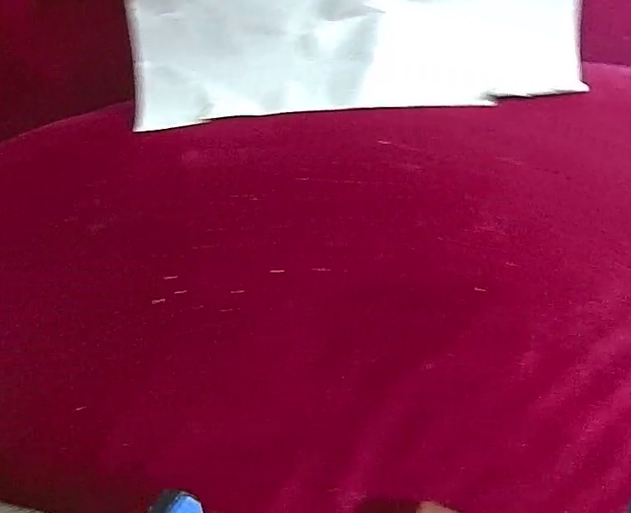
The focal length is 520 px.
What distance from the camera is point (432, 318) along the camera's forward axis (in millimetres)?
238

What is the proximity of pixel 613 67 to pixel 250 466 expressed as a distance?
0.351 metres

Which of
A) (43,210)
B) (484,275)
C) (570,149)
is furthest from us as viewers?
(43,210)

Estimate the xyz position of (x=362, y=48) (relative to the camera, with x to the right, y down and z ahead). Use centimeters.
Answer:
(2.6, -13.9, 32.2)

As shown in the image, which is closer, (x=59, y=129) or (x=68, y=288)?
(x=68, y=288)

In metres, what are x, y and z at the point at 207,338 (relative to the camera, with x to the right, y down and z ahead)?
(-0.056, 0.040, 0.259)

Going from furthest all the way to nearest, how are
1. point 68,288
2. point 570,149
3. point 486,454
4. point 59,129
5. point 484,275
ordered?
point 59,129 > point 68,288 > point 570,149 > point 484,275 > point 486,454

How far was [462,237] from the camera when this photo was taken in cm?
25.6

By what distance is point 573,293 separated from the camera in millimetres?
227

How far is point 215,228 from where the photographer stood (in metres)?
0.295

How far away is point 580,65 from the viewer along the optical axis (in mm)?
314

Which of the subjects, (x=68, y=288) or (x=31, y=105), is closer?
(x=68, y=288)

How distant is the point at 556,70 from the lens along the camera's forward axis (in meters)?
0.300

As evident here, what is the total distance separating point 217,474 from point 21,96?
0.394 metres

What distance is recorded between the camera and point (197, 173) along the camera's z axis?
322 millimetres

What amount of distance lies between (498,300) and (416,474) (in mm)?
91

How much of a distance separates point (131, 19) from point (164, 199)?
14.4 cm

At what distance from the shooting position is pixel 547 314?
22.5 cm

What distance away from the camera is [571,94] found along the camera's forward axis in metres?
0.297

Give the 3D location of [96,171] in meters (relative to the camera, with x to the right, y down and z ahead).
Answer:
(-0.162, -0.066, 0.352)

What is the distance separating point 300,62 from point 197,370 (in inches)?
8.22

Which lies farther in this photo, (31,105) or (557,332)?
(31,105)

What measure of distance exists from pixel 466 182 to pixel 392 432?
14.1 cm
